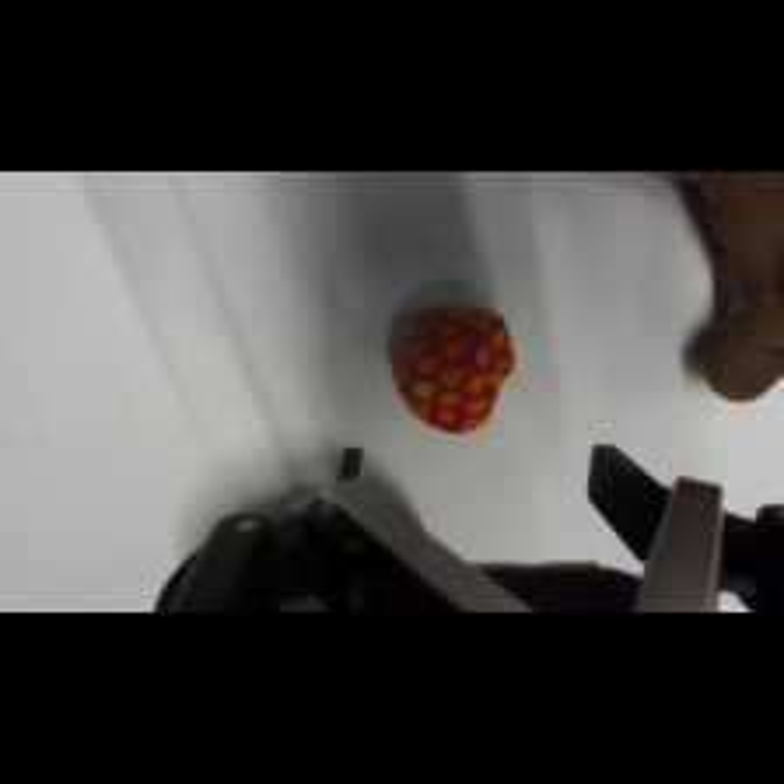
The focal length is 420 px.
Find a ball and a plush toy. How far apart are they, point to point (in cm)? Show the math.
Ball: at (453, 369), depth ≈ 21.7 cm
Plush toy: at (743, 281), depth ≈ 23.3 cm
Offset in the image plane ≈ 17.0 cm
Depth offset = 23.3 − 21.7 = 1.6 cm
Distance = √(offset in the image plane² + depth offset²) = √(17.0² + 1.6²) = 17.1 cm
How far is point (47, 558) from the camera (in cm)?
29.8
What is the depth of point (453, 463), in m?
0.290
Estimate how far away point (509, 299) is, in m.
0.261
